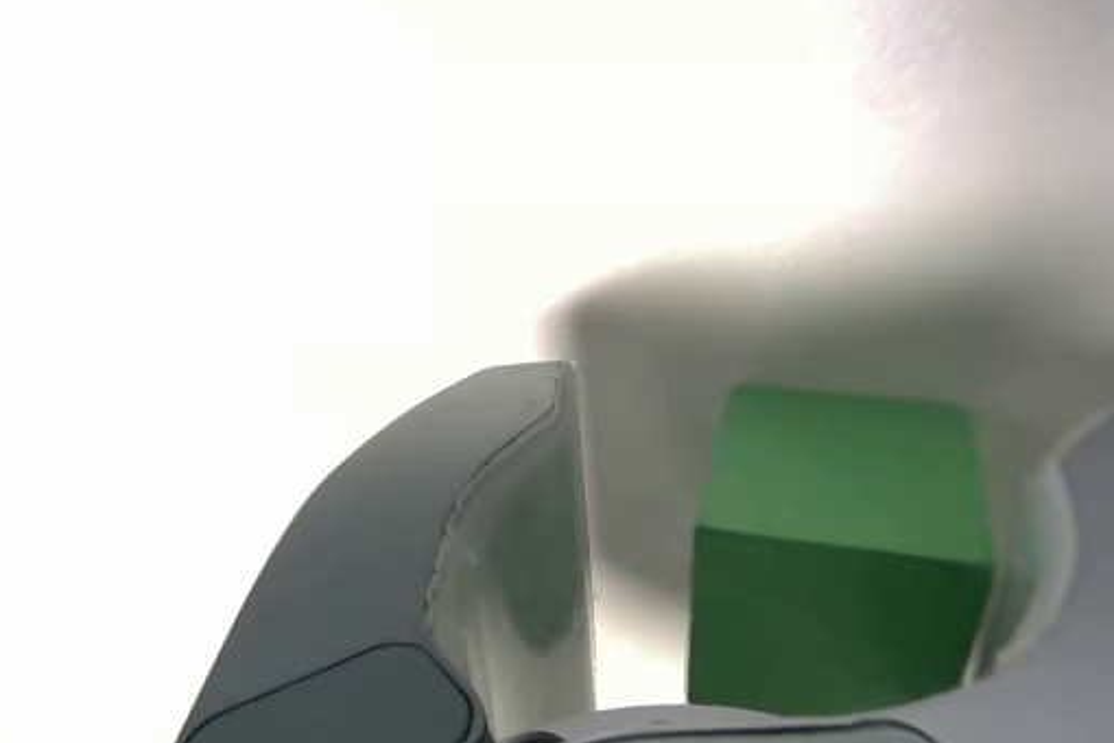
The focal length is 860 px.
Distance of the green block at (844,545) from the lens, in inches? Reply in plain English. Close to 4.2 inches.
